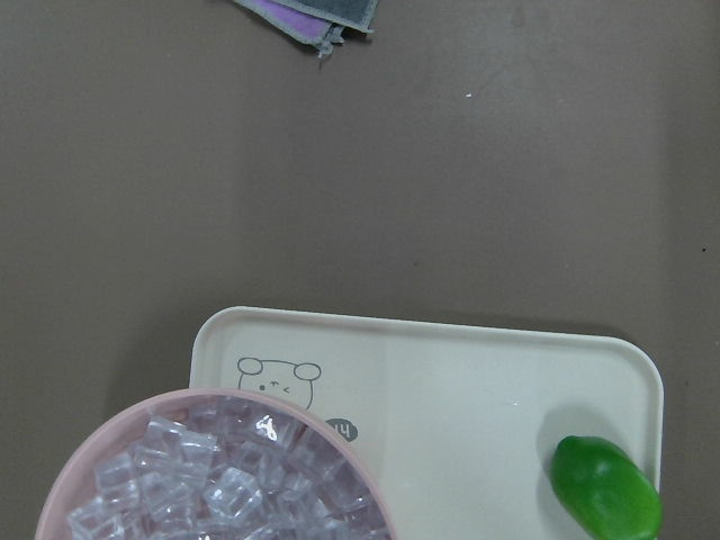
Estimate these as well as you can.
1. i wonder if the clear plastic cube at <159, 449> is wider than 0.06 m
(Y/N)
N
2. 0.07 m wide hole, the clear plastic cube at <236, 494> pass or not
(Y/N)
Y
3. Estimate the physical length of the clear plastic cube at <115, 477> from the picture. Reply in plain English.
I'd put the clear plastic cube at <115, 477> at 0.030 m.
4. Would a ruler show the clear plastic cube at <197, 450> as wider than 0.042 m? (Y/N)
N
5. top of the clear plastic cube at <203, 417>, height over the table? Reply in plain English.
It reaches 0.079 m.
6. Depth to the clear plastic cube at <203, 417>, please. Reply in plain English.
0.296 m, roughly.
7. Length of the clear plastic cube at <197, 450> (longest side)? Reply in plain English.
0.032 m.
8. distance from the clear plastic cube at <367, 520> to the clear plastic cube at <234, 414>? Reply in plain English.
Straight line: 0.092 m.
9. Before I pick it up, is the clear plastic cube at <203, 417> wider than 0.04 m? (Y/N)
N
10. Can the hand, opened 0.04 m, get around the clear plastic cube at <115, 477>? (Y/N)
Y
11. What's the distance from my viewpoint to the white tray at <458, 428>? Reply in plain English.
Its depth is about 0.346 m.
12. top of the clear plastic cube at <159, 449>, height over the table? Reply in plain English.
Its top is 0.077 m up.
